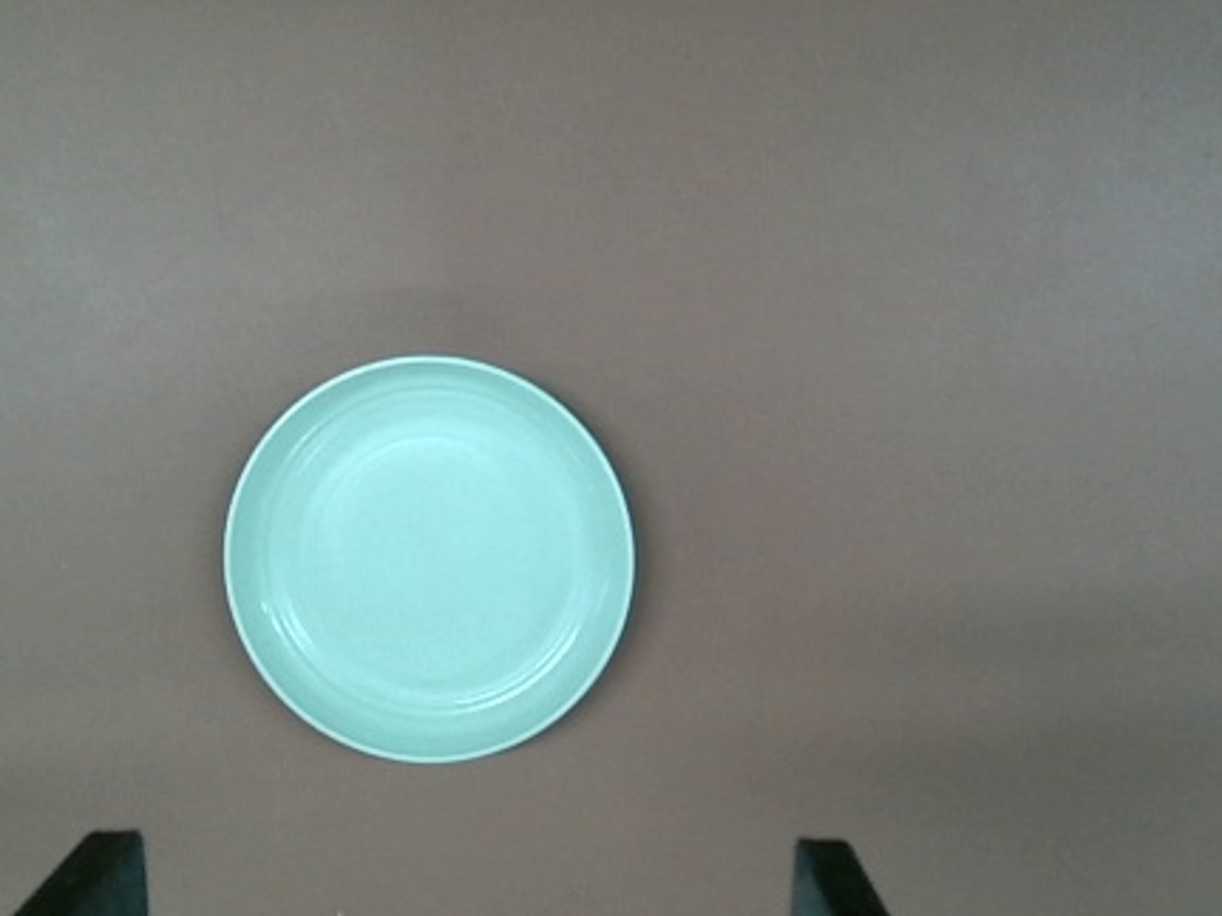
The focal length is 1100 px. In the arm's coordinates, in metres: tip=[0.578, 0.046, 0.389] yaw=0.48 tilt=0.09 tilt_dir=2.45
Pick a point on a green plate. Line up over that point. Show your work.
Green plate: at (432, 560)
Going straight down, the gripper lands at: (550, 557)
Error right in the picture ≈ -0.059 m
Error up in the picture ≈ -0.001 m
Picture right, in the arm's axes = (cos(yaw), sin(yaw)) = (cos(0.48), sin(0.48)) = (0.887, 0.462)
Picture up, in the arm's axes = (-sin(yaw), cos(yaw)) = (-0.462, 0.887)
Move = error right * picture right + error up * picture up = -0.059 * (0.887, 0.462) + (-0.001) * (-0.462, 0.887) = (-0.052, -0.028) m
New position = tip + move = (0.578, 0.046) + (-0.052, -0.028) = (0.526, 0.018) m
Distance to move = sqrt((-0.052)^2 + (-0.028)^2) = 0.059 m
Already lined up (within 0.02 m)? 0.059 >= 0.02, so no
